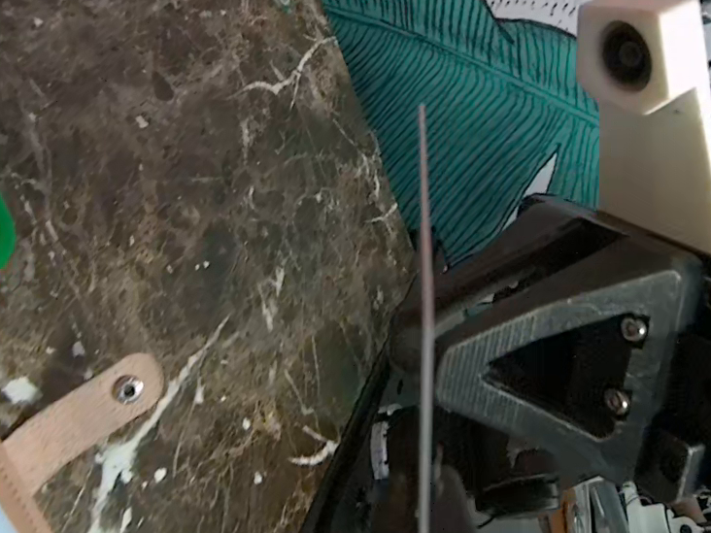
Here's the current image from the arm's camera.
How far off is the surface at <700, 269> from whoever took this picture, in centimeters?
roughly 19.1 cm
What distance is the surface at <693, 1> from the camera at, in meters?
roughly 0.171 m
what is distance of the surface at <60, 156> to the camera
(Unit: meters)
roughly 0.297 m
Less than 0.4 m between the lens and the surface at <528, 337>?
yes
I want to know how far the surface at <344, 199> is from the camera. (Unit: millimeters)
roughly 552 mm
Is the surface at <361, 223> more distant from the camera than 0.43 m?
yes
